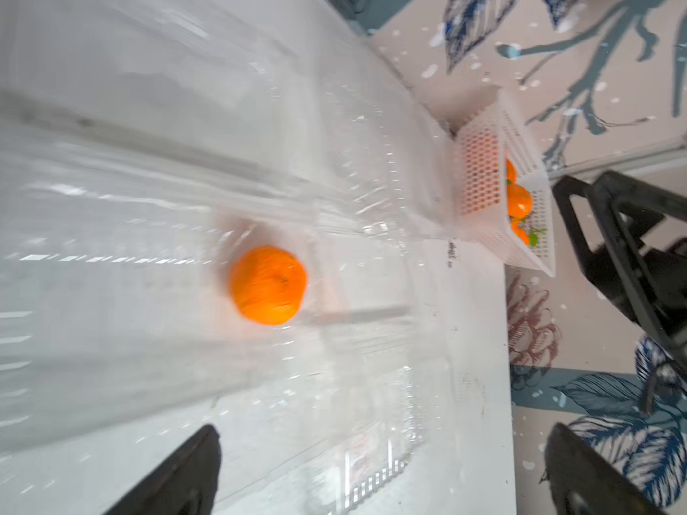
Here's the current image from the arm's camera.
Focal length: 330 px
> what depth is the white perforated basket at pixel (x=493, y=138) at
The white perforated basket at pixel (x=493, y=138) appears at a camera distance of 22.7 in.
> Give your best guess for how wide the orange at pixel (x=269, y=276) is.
The estimated width of the orange at pixel (x=269, y=276) is 2.2 in.
